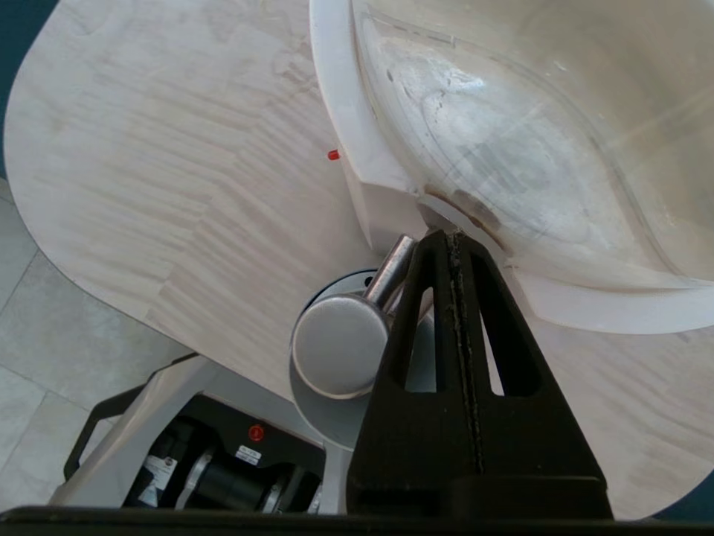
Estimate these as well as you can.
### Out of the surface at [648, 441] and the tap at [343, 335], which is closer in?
the tap at [343, 335]

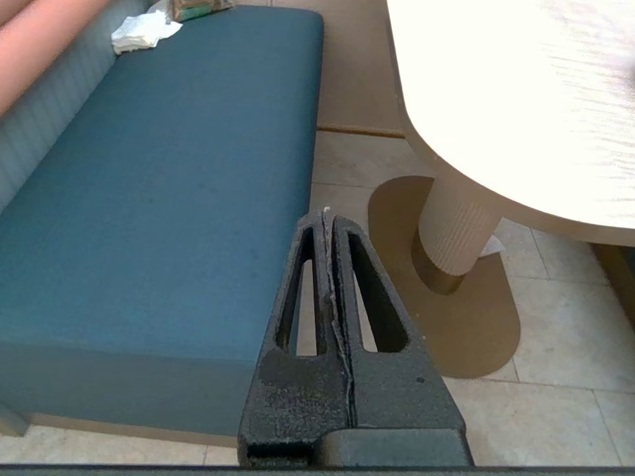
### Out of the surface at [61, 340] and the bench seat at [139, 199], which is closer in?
the surface at [61, 340]

